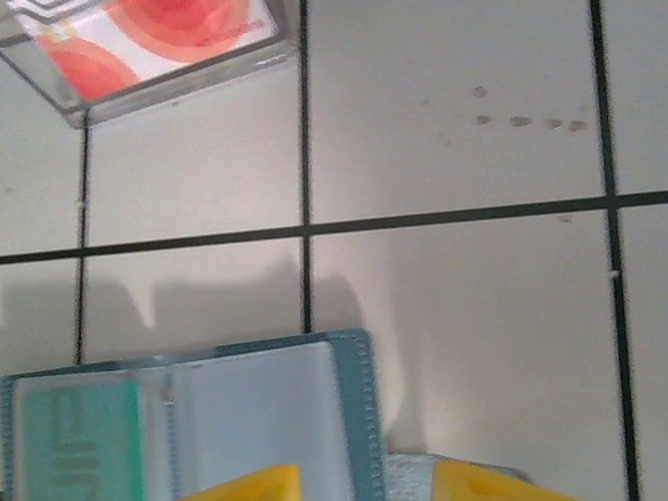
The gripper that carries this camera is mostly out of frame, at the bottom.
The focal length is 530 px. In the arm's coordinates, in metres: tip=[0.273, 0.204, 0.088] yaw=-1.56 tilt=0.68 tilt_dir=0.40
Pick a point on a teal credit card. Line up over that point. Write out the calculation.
Teal credit card: pixel (80, 452)
Where the gripper would land: (435, 440)
Gap right in the picture ≈ -0.129 m
Gap up in the picture ≈ -0.006 m
Picture right, in the arm's axes = (cos(yaw), sin(yaw)) = (cos(-1.56), sin(-1.56)) = (0.011, -1.000)
Picture up, in the arm's axes = (-sin(yaw), cos(yaw)) = (1.000, 0.011)
Move = gap right × picture right + gap up × picture up = -0.129 × (0.011, -1.000) + (-0.006) × (1.000, 0.011) = (-0.007, 0.129) m
Target = tip + move = (0.273, 0.204) + (-0.007, 0.129) = (0.266, 0.333) m
Distance to move = √((-0.007)² + 0.129²) = 0.129 m
Lined up before moving (within 0.02 m)? 0.129 ≥ 0.02, so no
